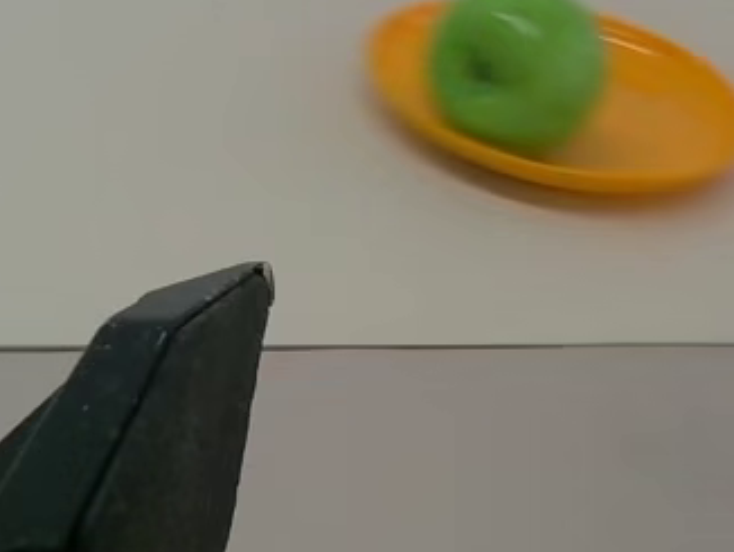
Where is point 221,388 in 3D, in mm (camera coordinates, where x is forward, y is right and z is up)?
(88, -14, -11)

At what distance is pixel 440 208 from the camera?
0.356m

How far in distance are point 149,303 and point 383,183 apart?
0.284 metres

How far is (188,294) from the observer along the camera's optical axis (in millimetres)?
89

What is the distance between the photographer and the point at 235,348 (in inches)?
3.65

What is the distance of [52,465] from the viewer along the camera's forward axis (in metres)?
0.067

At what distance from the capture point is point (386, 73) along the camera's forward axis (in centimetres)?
40.6

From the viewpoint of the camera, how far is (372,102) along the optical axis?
1.379 ft

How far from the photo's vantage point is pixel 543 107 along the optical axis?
0.353m

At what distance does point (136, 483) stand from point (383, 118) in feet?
1.156

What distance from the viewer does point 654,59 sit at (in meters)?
0.469

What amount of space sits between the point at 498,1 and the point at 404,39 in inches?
3.43

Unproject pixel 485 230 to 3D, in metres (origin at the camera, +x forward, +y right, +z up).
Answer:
(0.346, 0.047, 0.018)

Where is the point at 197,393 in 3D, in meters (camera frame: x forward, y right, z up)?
(0.081, -0.015, -0.010)

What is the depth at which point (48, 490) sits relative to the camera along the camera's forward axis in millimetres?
66
